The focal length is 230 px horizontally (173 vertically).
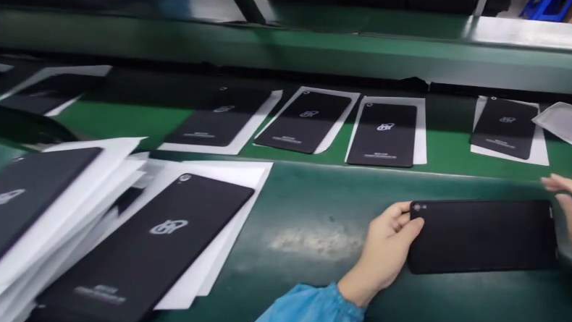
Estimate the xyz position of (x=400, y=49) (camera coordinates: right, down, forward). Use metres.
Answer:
(0.280, -0.414, 0.550)

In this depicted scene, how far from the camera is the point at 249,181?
1.600ft

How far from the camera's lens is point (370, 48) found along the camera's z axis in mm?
585

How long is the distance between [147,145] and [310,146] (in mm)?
309

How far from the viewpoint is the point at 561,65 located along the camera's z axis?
0.33 m

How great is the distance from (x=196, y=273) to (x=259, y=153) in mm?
233

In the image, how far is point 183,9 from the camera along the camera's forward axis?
1206mm

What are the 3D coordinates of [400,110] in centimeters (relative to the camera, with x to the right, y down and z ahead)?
(23.0, -14.4, 47.1)

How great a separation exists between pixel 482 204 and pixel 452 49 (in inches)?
23.35

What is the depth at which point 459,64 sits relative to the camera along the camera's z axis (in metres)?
0.45

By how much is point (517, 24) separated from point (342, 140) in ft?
7.27

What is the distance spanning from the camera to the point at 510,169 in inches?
12.09

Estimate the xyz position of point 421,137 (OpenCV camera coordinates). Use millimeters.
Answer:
(251, -54, 419)

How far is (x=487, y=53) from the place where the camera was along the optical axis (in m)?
0.45

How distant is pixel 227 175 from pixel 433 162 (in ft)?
1.19

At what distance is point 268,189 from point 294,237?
11.2cm

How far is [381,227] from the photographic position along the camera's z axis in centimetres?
31.2

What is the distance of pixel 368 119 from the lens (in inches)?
19.20
